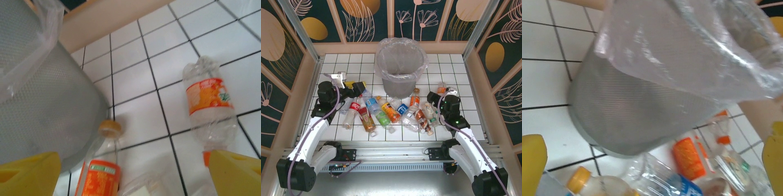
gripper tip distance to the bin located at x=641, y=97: 7.2 inches.
